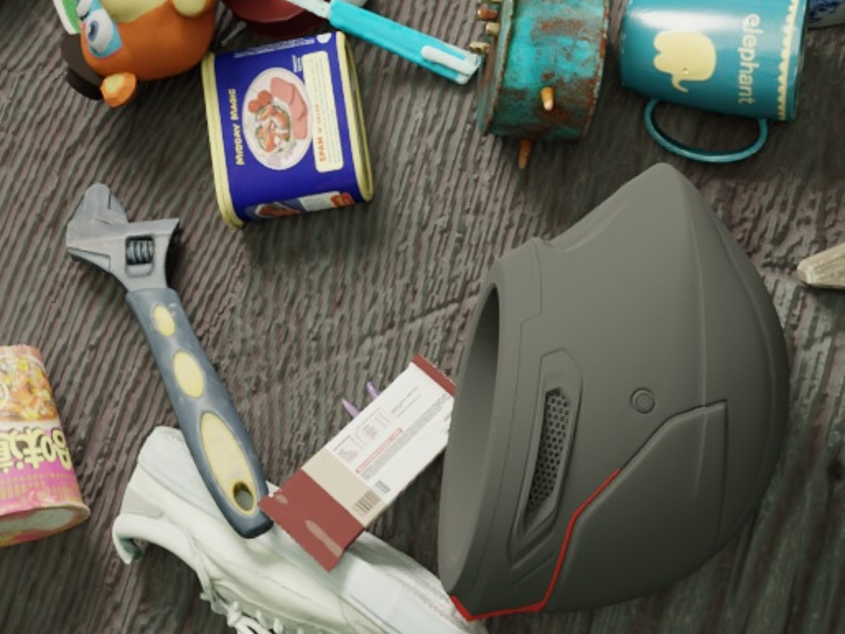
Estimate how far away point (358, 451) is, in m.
0.884
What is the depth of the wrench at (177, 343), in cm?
93.3
